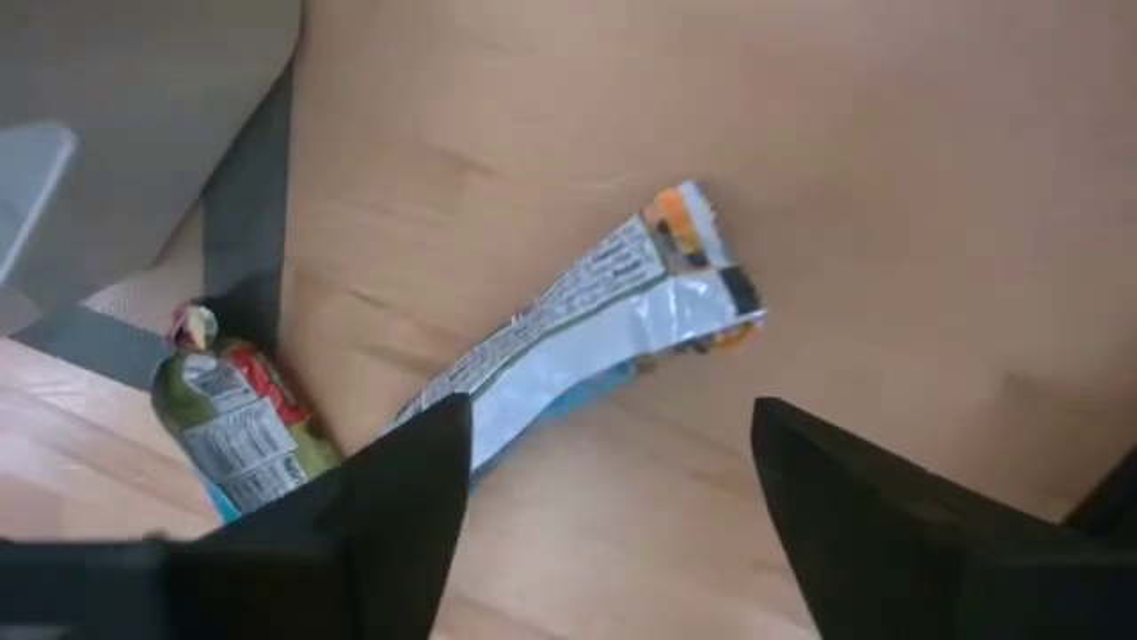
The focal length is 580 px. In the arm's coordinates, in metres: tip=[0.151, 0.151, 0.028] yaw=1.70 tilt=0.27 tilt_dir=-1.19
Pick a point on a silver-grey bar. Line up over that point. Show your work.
Silver-grey bar: pixel (587, 338)
Where the gripper would land: (639, 363)
Error right in the picture ≈ -0.012 m
Error up in the picture ≈ 0.005 m
Picture right, in the arm's axes = (cos(yaw), sin(yaw)) = (cos(1.70), sin(1.70)) = (-0.129, 0.992)
Picture up, in the arm's axes = (-sin(yaw), cos(yaw)) = (-0.992, -0.129)
Move = error right × picture right + error up × picture up = -0.012 × (-0.129, 0.992) + 0.005 × (-0.992, -0.129) = (-0.003, -0.013) m
Goal = tip + move = (0.151, 0.151) + (-0.003, -0.013) = (0.148, 0.138) m
Distance to move = √((-0.003)² + (-0.013)²) = 0.013 m
Lined up to begin with (within 0.02 m)? 0.013 < 0.02, so yes
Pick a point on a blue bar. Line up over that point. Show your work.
Blue bar: pixel (233, 427)
Where the gripper would land: (639, 363)
Error right in the picture ≈ -0.112 m
Error up in the picture ≈ -0.034 m
Picture right, in the arm's axes = (cos(yaw), sin(yaw)) = (cos(1.70), sin(1.70)) = (-0.129, 0.992)
Picture up, in the arm's axes = (-sin(yaw), cos(yaw)) = (-0.992, -0.129)
Move = error right × picture right + error up × picture up = -0.112 × (-0.129, 0.992) + (-0.034) × (-0.992, -0.129) = (0.048, -0.107) m
Goal = tip + move = (0.151, 0.151) + (0.048, -0.107) = (0.199, 0.044) m
Distance to move = √(0.048² + (-0.107)²) = 0.117 m
Lined up to begin with (within 0.02 m)? 0.117 ≥ 0.02, so no
